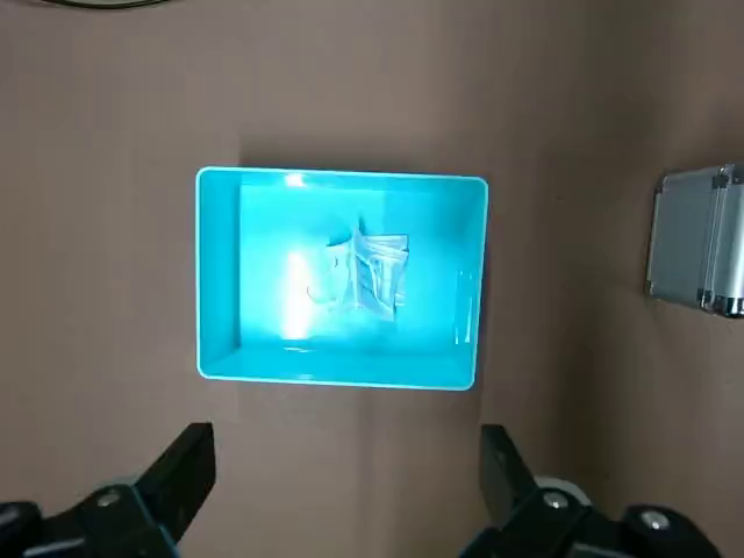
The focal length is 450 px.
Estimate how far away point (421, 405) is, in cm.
62.3
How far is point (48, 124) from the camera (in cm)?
58.3
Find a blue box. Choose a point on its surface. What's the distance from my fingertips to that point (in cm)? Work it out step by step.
Where the fingertips would meet: pixel (350, 431), depth ≈ 15.6 cm
Blue box: pixel (262, 331), depth ≈ 61.5 cm
Ahead = object depth − fingertip depth = 61.5 − 15.6 = 45.9 cm
Right of the fingertips ≈ -14.4 cm
Down from the fingertips ≈ 1.3 cm
Total distance = √(ahead² + right² + down²) = √(45.9² + (-14.4)² + 1.3²) = 48.1 cm
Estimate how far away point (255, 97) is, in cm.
57.5
